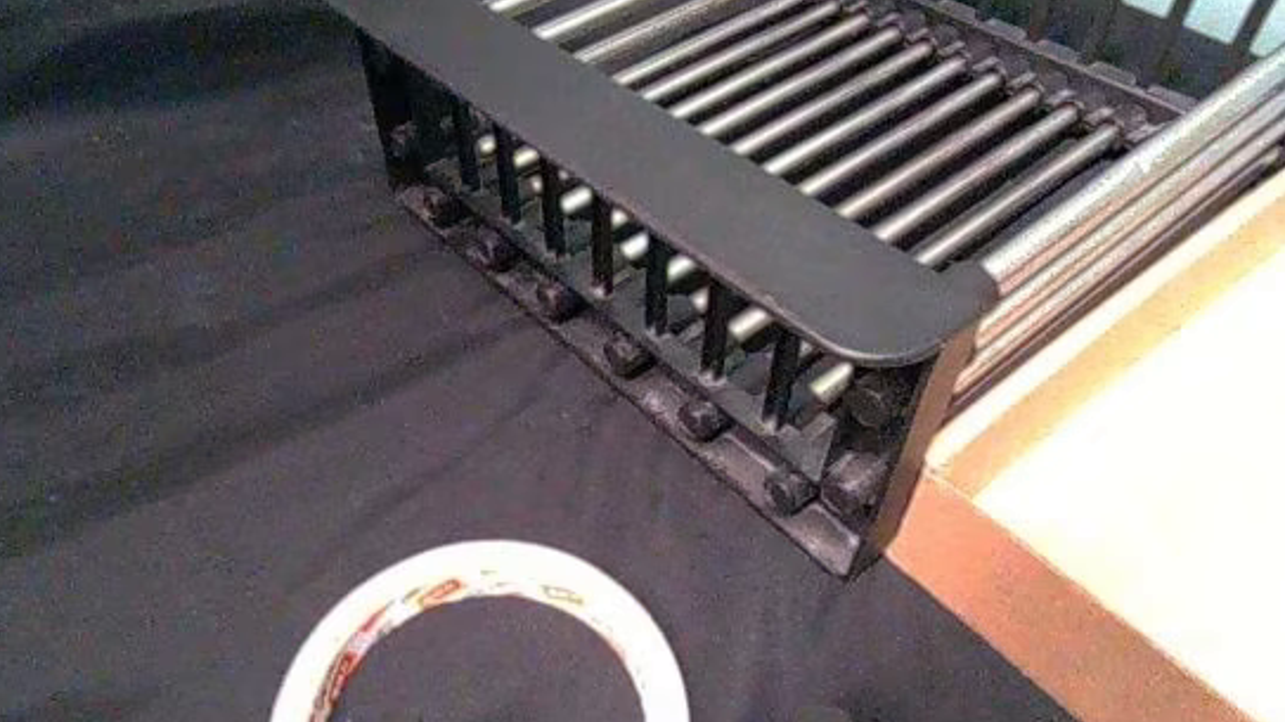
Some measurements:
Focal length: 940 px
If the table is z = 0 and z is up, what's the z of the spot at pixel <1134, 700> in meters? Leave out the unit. 0.019
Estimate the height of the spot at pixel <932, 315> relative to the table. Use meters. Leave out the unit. 0.087
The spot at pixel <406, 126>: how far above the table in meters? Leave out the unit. 0.029
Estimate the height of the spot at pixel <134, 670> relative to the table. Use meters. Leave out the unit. 0.000
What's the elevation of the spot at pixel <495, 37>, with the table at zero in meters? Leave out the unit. 0.087
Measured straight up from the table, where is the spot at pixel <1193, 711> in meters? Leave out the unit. 0.028
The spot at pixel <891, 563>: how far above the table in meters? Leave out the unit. 0.000
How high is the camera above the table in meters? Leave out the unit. 0.202
